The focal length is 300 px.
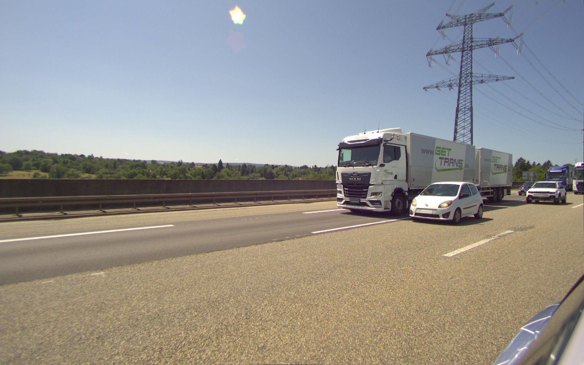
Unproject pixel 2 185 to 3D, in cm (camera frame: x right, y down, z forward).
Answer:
(-1095, 23, 1159)

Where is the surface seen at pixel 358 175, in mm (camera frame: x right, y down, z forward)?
(3020, -160, 12997)

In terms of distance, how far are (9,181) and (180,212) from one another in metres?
6.43

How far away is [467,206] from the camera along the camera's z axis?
434 inches

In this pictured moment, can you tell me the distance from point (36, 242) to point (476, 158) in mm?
21196

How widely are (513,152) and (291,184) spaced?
17.8 meters

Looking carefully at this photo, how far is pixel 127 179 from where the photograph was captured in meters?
14.4

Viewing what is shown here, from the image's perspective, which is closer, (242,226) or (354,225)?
(242,226)

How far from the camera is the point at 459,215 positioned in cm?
1060

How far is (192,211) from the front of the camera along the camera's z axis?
1418cm

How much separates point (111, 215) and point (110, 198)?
0.91 metres

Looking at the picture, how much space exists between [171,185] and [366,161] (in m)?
9.90

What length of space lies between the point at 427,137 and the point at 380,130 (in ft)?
9.84

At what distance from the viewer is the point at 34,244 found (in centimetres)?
701

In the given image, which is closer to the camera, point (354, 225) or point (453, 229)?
point (453, 229)

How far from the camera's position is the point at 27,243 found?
6.99 meters

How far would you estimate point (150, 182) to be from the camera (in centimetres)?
1509

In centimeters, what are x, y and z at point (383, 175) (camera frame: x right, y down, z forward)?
(388, -15, 1230)

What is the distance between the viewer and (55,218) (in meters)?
11.3

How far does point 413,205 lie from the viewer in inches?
446

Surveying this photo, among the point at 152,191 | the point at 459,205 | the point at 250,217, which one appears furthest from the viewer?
the point at 152,191

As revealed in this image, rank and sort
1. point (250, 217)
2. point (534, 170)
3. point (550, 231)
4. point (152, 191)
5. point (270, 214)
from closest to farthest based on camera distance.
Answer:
point (550, 231) < point (250, 217) < point (270, 214) < point (152, 191) < point (534, 170)

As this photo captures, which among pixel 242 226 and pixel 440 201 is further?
pixel 440 201
